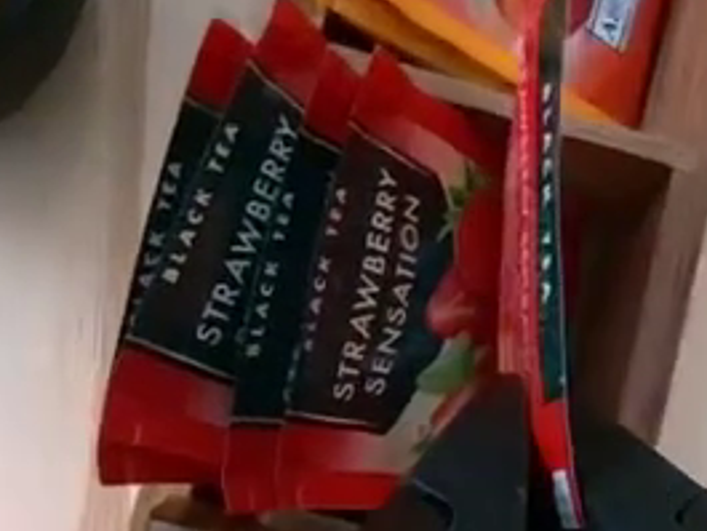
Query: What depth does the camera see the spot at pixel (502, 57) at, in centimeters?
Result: 14.4 centimeters
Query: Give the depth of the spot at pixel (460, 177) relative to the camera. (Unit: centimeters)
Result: 13.5 centimeters
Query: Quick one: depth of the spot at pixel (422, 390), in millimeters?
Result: 130 millimeters
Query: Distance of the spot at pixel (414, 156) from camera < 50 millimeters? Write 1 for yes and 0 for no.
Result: 0
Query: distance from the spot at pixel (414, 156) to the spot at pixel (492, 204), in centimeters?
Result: 1.5 centimeters
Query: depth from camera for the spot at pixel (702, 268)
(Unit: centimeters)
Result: 18.8 centimeters
